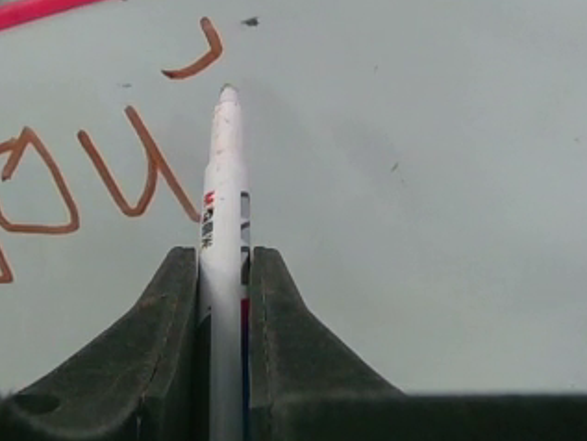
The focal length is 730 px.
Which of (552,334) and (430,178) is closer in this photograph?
(430,178)

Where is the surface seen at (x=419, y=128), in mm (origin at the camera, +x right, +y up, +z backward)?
(40, 29, -232)

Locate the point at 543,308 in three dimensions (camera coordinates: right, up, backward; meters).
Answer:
(0.095, -0.033, -0.284)

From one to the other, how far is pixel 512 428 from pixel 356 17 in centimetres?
18.4

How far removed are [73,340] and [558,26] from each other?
0.666ft

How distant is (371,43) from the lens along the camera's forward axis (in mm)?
214

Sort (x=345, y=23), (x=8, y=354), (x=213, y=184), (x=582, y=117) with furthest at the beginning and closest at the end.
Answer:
(x=8, y=354) → (x=582, y=117) → (x=345, y=23) → (x=213, y=184)

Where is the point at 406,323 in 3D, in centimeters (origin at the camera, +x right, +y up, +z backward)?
(4.3, -3.9, -28.3)

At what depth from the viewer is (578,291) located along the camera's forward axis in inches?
11.03

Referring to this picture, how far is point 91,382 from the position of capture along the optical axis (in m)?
0.084

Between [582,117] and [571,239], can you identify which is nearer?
[582,117]

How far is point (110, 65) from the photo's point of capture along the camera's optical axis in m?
0.213

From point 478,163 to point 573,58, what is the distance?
1.73 inches

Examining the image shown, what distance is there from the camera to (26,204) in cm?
23.9

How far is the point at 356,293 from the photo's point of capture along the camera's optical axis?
0.272m

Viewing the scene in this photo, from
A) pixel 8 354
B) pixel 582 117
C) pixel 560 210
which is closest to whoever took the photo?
pixel 582 117

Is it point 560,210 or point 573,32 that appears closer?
point 573,32

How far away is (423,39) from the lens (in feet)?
0.705

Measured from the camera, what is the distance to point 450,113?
0.230m

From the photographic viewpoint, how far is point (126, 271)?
259 mm

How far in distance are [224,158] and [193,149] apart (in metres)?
0.076

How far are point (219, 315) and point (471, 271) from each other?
0.165 m

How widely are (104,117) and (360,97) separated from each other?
8.0 cm
